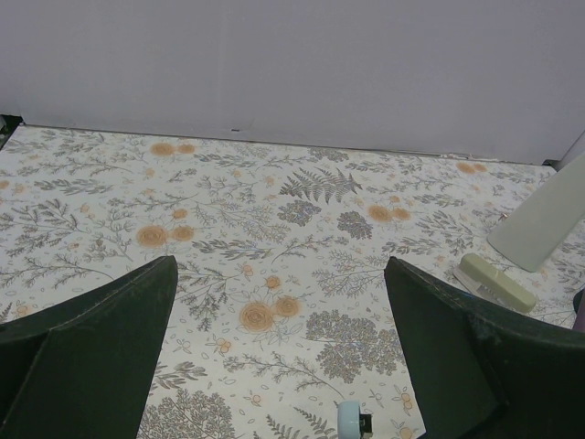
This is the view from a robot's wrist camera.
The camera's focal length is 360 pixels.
Q1. If I'm looking through this camera, how far away is the point at (72, 129)?
(A) 63.1 centimeters
(B) 123.5 centimeters
(C) 241.7 centimeters
A1. A

Q2. In this image, is the point at (521, 287) over 80 centimeters away from the camera?
(A) No
(B) Yes
A2. A

Q3. Is it the case that the point at (289, 401) is closer to the camera than the point at (250, 107)?
(A) Yes
(B) No
A3. A

Q4. what's the real distance the point at (507, 295) to the point at (72, 129)
(A) 73.6 centimeters
(B) 50.8 centimeters
A4. A

